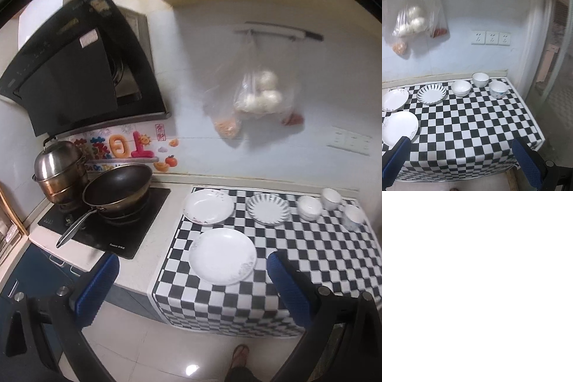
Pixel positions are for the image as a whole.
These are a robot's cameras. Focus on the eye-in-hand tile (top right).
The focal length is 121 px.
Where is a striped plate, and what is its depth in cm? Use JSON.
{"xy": [431, 94], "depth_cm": 77.8}
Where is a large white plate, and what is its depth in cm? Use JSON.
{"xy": [399, 128], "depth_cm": 58.5}
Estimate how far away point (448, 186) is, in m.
1.033
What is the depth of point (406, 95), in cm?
75.9
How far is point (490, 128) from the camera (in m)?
0.604
